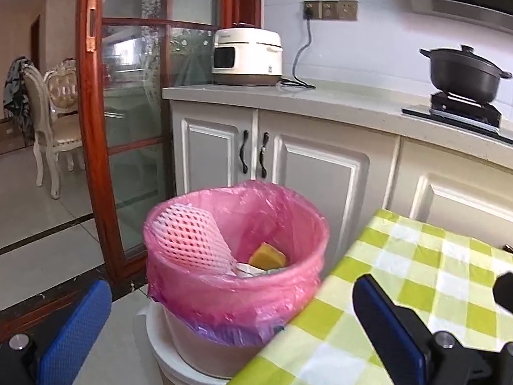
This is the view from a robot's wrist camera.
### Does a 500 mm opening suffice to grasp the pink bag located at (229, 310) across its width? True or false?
True.

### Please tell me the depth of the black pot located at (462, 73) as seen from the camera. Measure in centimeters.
Around 52.5 cm.

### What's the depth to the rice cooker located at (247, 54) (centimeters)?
Around 96.0 cm.

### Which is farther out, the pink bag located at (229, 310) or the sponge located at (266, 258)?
The sponge.

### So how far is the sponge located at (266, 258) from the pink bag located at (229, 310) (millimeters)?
Around 181 mm.

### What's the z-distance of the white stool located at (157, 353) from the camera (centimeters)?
Around 42.4 cm.

